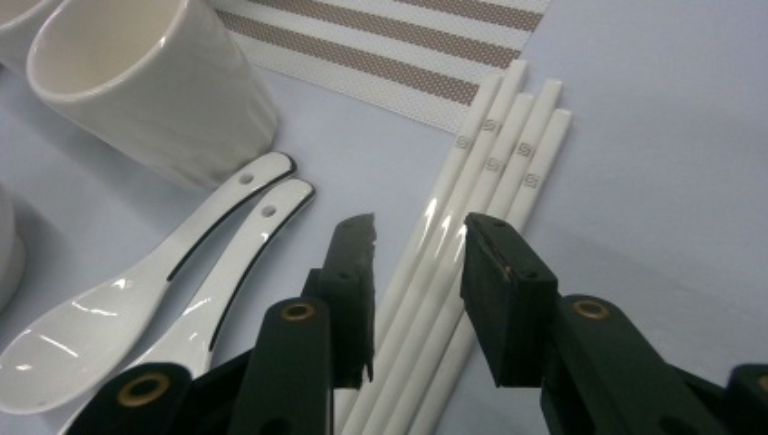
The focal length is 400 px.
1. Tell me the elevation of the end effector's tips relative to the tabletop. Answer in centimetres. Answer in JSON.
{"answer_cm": 3.3}
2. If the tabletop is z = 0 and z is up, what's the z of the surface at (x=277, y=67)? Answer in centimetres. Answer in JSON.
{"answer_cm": 0.0}
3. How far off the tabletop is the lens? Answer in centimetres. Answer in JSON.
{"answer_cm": 13.8}
